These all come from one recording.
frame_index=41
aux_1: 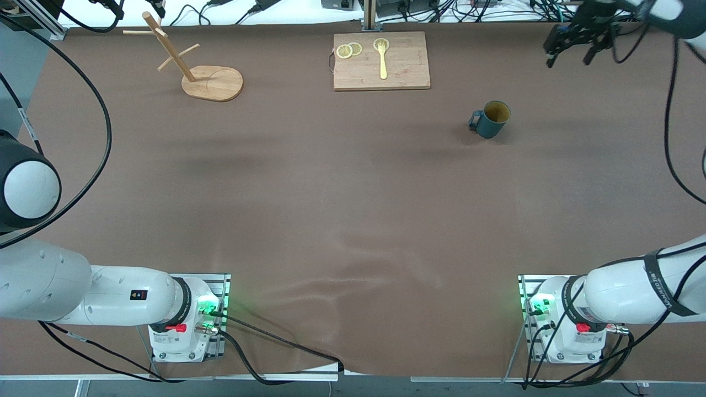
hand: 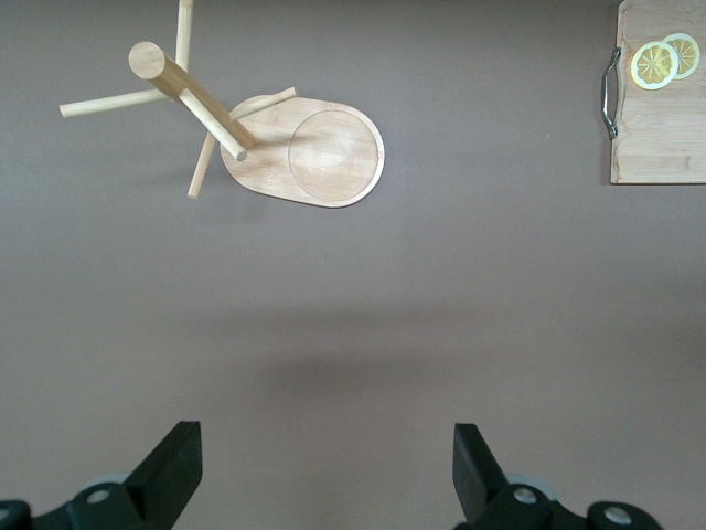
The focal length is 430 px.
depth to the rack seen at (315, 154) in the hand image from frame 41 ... 22.3 inches
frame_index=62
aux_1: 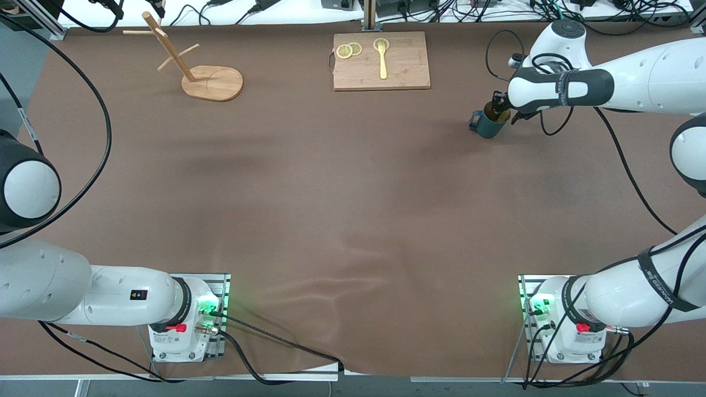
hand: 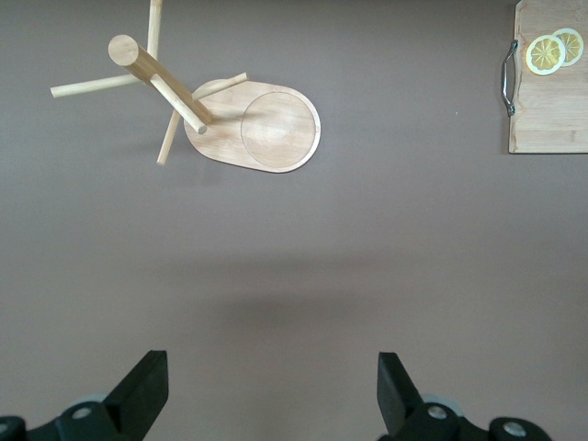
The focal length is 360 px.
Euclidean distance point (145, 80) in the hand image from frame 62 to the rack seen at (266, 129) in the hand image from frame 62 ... 10.2 inches
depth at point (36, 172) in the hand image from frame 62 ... 22.6 inches
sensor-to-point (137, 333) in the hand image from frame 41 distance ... 23.4 inches
